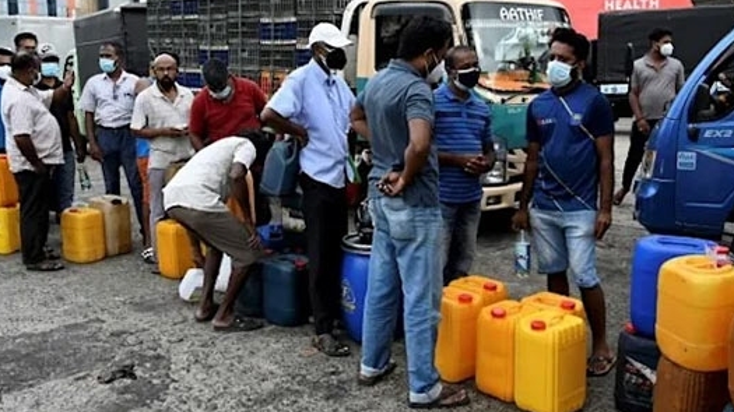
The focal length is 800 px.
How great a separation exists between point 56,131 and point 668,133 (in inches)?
187

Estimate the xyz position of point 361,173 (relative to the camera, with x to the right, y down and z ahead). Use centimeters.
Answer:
(-4, -24, 596)

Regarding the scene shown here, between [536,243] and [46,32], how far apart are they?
21.3 meters

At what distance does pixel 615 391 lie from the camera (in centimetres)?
379

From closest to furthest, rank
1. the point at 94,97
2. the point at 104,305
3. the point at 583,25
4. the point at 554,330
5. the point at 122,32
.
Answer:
the point at 554,330 → the point at 104,305 → the point at 94,97 → the point at 122,32 → the point at 583,25

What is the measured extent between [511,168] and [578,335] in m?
3.76

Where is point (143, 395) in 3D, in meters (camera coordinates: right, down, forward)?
(-1.14, 0.97, 4.11)

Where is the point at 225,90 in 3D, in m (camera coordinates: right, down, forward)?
(-1.00, -0.82, 5.73)

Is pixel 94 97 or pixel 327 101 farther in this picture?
pixel 94 97

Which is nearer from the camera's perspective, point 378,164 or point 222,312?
point 378,164

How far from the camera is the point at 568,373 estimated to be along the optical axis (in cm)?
366

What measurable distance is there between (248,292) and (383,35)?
3.37 meters

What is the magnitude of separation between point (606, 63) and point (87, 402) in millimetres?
16284

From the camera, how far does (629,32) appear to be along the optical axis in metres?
17.9

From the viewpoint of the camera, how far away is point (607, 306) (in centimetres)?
538

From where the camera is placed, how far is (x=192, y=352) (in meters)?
4.71

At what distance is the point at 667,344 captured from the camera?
3214mm

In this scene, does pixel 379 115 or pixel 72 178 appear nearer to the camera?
pixel 379 115

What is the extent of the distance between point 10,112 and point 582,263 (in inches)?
181

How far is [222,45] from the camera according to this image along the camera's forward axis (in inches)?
377

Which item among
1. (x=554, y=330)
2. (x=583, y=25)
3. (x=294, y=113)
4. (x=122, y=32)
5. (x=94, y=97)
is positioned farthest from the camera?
(x=583, y=25)

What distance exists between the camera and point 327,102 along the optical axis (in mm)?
4651

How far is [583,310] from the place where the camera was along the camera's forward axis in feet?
13.3
